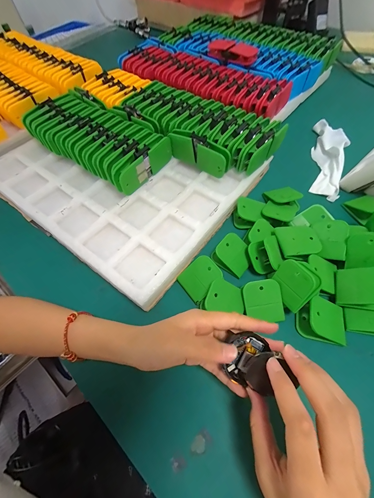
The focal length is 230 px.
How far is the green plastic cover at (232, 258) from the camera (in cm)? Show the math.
Edges: (218, 244), (248, 267)
True span ≈ 5.7 cm
Apparent span = sqrt((248 - 218)^2 + (267 - 244)^2) = 38 px
Distance = focal length * true span / apparent span = 230 * 5.7 / 38 = 34.5 cm
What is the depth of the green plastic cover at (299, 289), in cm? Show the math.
Edges: (279, 265), (310, 299)
True span ≈ 5.7 cm
Apparent span = sqrt((310 - 279)^2 + (299 - 265)^2) = 46 px
Distance = focal length * true span / apparent span = 230 * 5.7 / 46 = 28.5 cm
